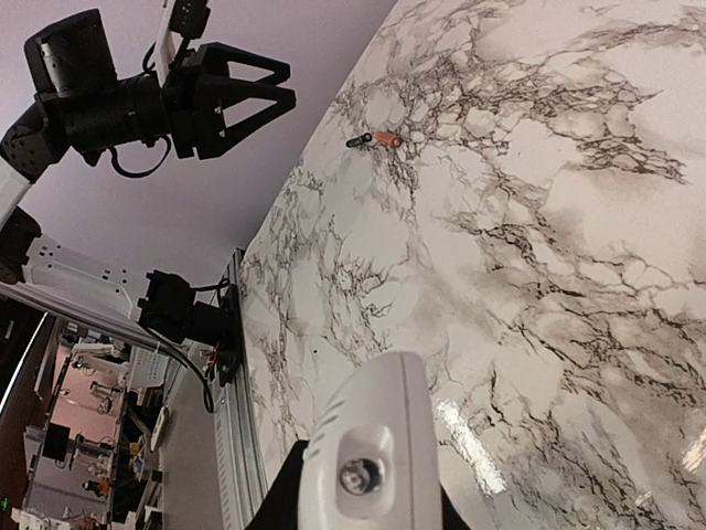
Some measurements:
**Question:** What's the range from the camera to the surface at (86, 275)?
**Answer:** 443 mm.

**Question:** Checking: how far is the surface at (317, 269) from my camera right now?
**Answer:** 400 mm.

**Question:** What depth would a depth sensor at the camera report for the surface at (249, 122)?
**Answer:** 280 mm.

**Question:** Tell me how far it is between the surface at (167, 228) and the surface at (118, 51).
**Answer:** 350 mm.

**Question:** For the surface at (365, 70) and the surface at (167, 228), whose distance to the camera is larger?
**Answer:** The surface at (167, 228).

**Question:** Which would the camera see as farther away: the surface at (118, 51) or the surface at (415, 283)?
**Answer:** The surface at (118, 51).

